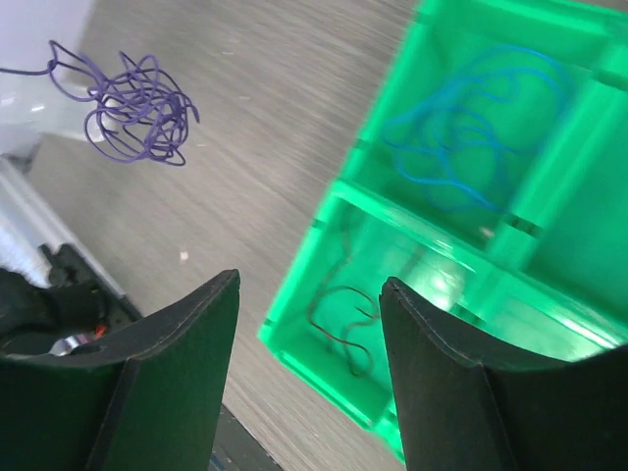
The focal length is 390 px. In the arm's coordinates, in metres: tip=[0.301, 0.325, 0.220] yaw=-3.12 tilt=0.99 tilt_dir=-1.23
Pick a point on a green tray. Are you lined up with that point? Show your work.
Green tray: pixel (474, 275)
Going straight down, the gripper lands at: (412, 264)
Offset right in the image ≈ 0.054 m
Offset up in the image ≈ -0.003 m
Image right, in the arm's axes = (cos(yaw), sin(yaw)) = (cos(-3.12), sin(-3.12)) = (-1.000, -0.022)
Image up, in the arm's axes = (-sin(yaw), cos(yaw)) = (0.022, -1.000)
Move = offset right · image right + offset up · image up = 0.054 · (-1.000, -0.022) + (-0.003) · (0.022, -1.000) = (-0.054, 0.002) m
Goal = tip + move = (0.301, 0.325) + (-0.054, 0.002) = (0.247, 0.327) m
Length of the move = √((-0.054)² + 0.002²) = 0.054 m
Lined up (within 0.02 m)? 0.054 ≥ 0.02, so no
